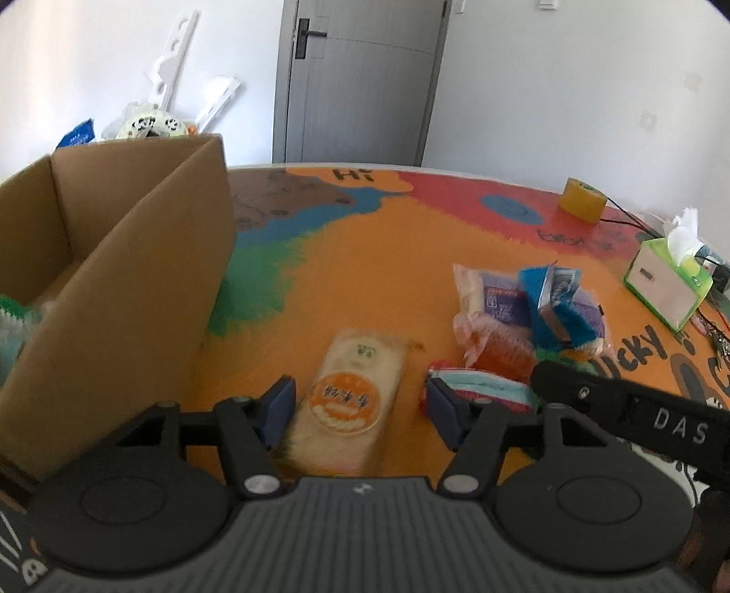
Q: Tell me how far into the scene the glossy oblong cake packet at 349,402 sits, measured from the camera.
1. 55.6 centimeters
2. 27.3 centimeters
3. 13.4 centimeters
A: 3
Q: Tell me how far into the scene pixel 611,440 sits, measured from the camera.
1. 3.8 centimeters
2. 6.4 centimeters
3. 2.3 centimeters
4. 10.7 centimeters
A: 2
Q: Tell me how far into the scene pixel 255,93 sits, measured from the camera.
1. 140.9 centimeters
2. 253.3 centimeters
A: 1
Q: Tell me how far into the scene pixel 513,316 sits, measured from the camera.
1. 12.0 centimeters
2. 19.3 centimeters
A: 2
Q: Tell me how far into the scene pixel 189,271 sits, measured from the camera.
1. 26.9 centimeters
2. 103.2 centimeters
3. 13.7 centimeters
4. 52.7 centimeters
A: 3
